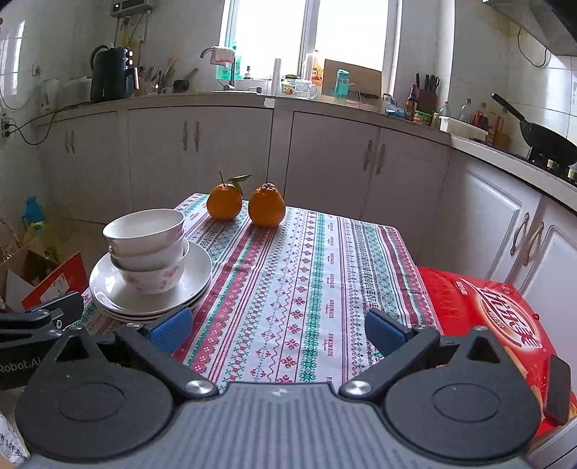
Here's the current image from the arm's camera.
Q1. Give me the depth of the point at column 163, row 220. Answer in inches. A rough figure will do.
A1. 14

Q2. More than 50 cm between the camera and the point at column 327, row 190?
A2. yep

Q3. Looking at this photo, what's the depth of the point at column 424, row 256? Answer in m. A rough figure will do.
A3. 1.24

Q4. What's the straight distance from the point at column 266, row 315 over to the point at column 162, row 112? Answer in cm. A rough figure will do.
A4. 114

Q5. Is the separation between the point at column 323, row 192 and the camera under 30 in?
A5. nope

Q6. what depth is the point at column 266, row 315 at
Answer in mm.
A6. 363

